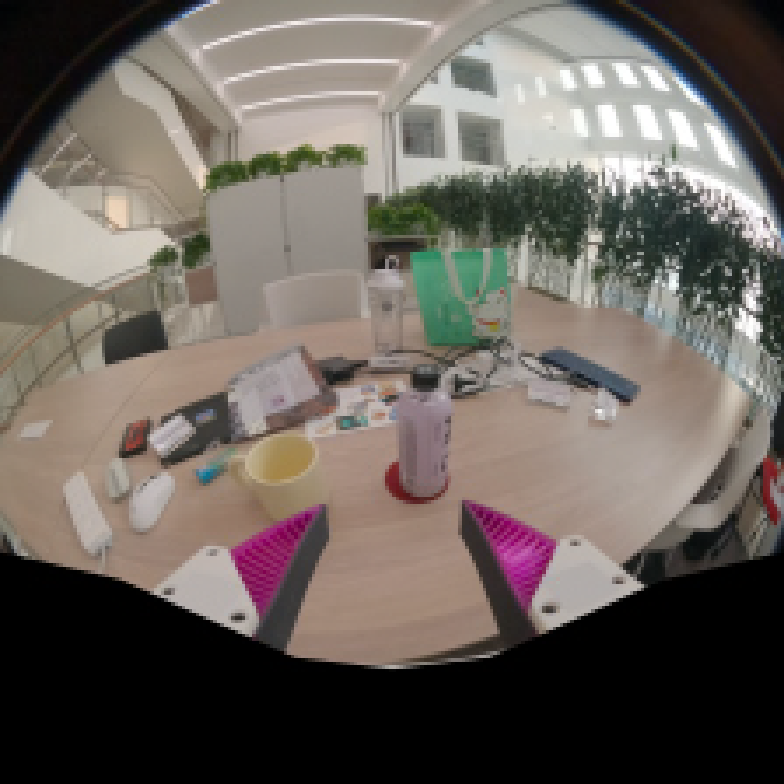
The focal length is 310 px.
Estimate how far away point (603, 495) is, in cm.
35.0
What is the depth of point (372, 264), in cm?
316.7
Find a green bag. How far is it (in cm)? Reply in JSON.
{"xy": [463, 292], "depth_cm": 75.3}
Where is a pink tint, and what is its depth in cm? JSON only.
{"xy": [421, 439], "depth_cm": 31.7}
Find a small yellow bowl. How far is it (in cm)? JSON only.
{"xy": [281, 463], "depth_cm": 39.4}
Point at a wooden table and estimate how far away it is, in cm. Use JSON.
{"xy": [386, 579], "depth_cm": 28.6}
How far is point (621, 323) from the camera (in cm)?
111.5
